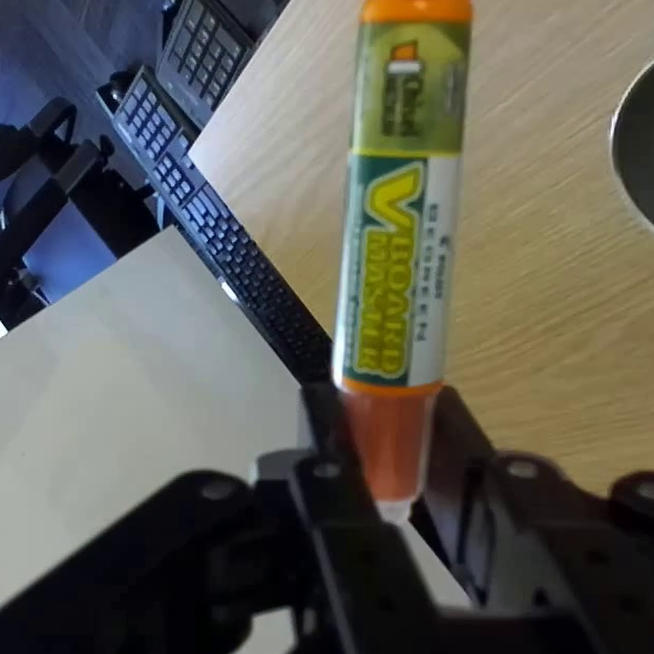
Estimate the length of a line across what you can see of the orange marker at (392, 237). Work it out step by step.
Actual size ≈ 2.0 cm
Edge pixels: (343, 233), (452, 242)
Apparent size = √((452 - 343)² + (242 - 233)²) = 109 px
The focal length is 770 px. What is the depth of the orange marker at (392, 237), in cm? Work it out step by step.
Depth = focal length × actual size / apparent size = 770 × 2.0 / 109 = 14.1 cm
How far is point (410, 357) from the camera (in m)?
0.149
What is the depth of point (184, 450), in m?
0.852
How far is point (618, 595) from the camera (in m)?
0.090
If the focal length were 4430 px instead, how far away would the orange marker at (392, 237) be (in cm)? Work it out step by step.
Depth = focal length × actual size / apparent size = 4430 × 2.0 / 109 = 81.3 cm
